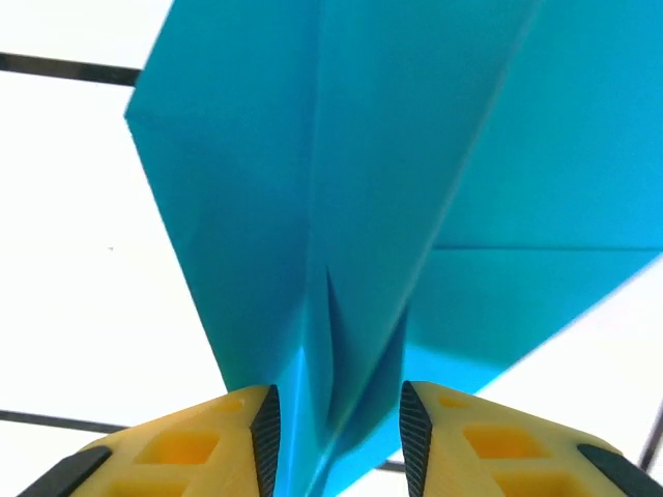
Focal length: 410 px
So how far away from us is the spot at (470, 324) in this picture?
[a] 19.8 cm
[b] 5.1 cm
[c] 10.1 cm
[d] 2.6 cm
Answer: c
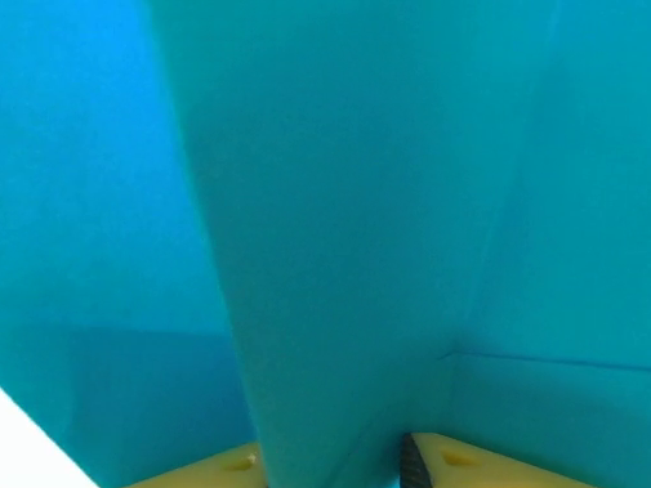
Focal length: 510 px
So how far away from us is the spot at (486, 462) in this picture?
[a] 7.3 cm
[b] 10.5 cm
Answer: a
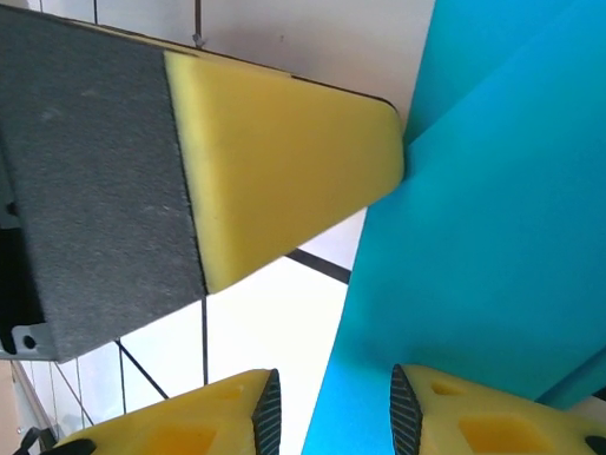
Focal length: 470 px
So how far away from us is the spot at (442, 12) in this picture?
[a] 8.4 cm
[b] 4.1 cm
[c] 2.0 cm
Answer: a
